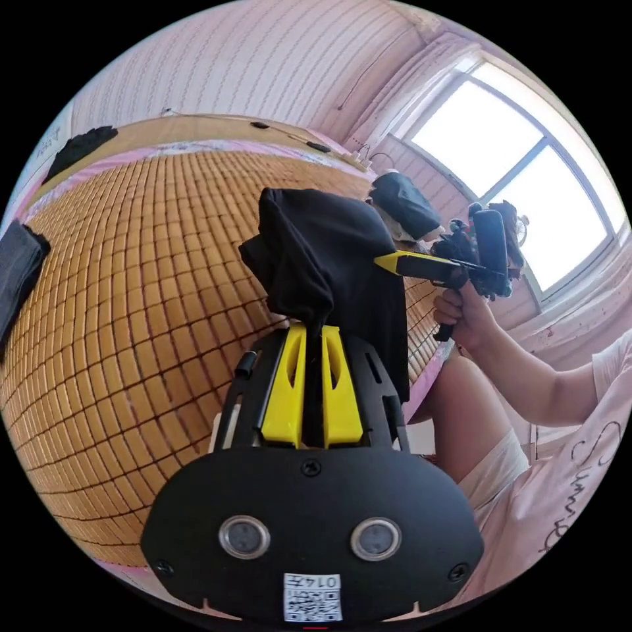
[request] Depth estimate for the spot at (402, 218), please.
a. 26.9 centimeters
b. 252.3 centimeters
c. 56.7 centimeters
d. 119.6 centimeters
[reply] c
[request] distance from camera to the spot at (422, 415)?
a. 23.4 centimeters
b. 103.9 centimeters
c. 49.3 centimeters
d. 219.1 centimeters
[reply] c
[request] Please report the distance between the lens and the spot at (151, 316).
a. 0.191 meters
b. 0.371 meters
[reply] a
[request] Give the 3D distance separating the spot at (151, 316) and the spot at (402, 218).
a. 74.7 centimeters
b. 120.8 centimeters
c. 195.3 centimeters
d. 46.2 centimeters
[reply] a
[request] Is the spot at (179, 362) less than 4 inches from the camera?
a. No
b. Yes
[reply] a
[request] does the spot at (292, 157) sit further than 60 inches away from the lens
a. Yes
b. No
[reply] b
